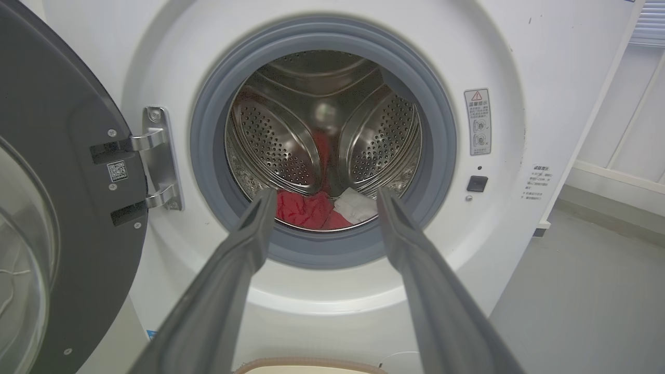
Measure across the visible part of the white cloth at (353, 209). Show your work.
Real size ≈ 6.8 cm
Opposite edges: (346, 219), (365, 196)
Apparent size = √((365 − 346)² + (219 − 196)²) = 30 px
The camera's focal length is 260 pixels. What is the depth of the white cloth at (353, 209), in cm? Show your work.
Distance from the camera = focal length × real size ÷ apparent size = 260 × 6.8 ÷ 30 = 58.9 cm
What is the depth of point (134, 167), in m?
0.28
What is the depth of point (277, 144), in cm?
74.9
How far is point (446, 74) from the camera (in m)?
0.29
